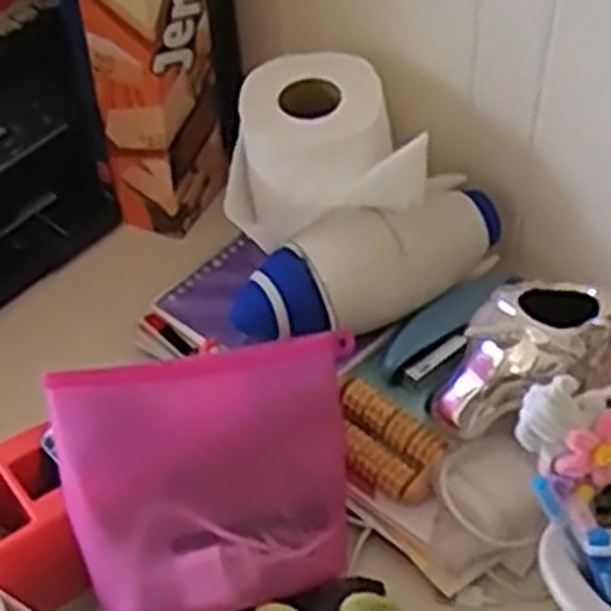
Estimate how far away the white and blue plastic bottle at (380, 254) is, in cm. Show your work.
Edge pixels: (231, 308), (501, 234)
Real size ≈ 19.3 cm
Size in pixels = √((501 - 231)² + (308 - 234)²) = 280 px
Focal length ≈ 1030 px
Depth = focal length · real size / size in pixels = 1030 · 19.3 / 280 = 71.0 cm
